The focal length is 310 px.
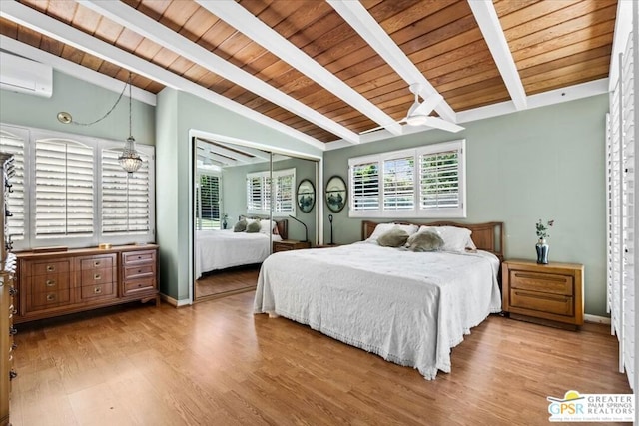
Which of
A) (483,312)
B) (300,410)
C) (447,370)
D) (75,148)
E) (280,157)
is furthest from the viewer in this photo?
(280,157)

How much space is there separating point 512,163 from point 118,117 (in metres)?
5.42

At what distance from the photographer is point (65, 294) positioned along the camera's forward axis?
360 cm

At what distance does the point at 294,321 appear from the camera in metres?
3.61

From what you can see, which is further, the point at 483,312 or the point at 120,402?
the point at 483,312

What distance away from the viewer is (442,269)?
114 inches

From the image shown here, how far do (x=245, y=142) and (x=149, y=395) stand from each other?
3.66 m

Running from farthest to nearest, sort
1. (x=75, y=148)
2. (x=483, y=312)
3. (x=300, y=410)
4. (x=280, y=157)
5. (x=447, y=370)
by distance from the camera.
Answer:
(x=280, y=157), (x=75, y=148), (x=483, y=312), (x=447, y=370), (x=300, y=410)

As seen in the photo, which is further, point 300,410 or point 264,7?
point 264,7

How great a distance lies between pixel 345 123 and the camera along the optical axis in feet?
17.0

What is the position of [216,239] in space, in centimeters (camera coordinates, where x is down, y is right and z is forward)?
(40, -155, 465)

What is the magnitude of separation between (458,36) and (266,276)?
3.26m

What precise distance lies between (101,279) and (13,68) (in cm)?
255

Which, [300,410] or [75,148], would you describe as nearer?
[300,410]

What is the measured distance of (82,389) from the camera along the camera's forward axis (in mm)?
2236

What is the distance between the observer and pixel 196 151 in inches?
174

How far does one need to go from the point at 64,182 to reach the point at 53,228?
60 cm

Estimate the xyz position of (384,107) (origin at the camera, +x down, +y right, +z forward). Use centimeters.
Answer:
(-151, 93, 442)

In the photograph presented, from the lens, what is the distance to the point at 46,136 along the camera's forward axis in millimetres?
3773

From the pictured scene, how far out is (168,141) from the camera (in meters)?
4.39

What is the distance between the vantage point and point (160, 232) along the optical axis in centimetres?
465

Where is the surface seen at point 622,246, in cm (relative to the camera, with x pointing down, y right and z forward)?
(25, 222, 227)

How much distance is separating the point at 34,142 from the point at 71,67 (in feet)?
3.52
